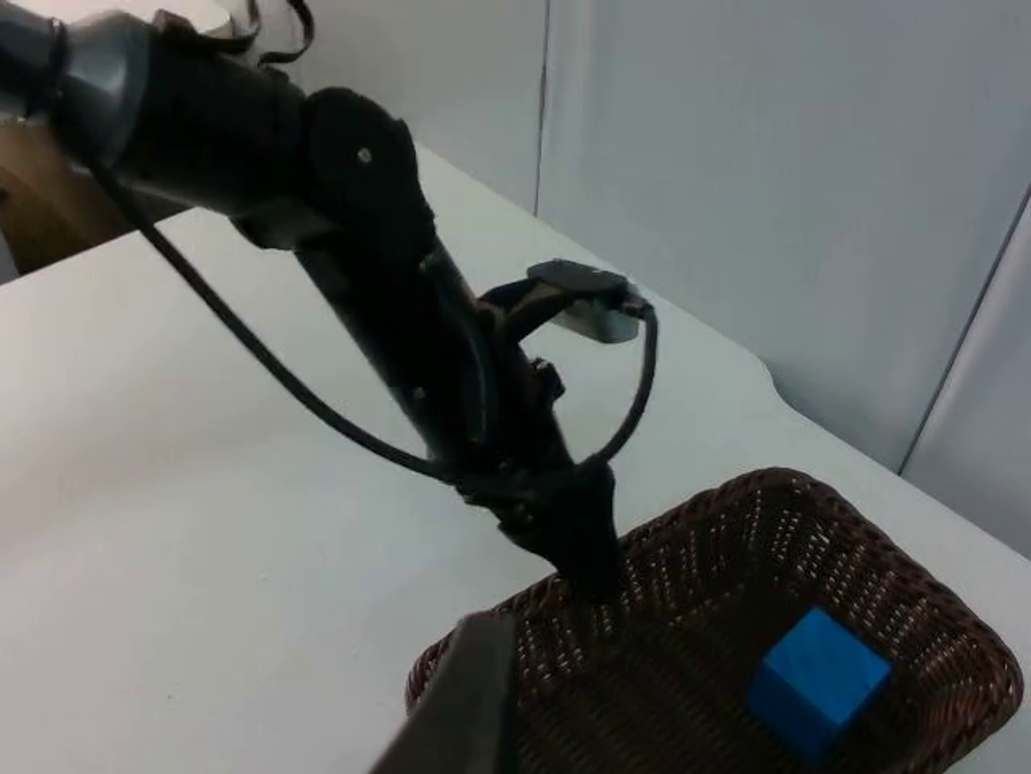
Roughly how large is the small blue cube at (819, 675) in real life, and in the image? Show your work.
Actual size: about 6.9 cm
Edge pixels: (773, 731), (853, 636)
Apparent size = sqrt((853 - 773)^2 + (731 - 636)^2) = 124 px
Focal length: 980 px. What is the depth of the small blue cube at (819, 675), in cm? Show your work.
Distance = focal length * actual size / apparent size = 980 * 6.9 / 124 = 54.5 cm
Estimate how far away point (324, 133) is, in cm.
35.5
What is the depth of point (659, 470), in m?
0.712
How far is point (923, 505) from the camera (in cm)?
70.3
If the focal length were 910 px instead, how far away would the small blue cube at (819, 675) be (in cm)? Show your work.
Distance = focal length * actual size / apparent size = 910 * 6.9 / 124 = 50.6 cm
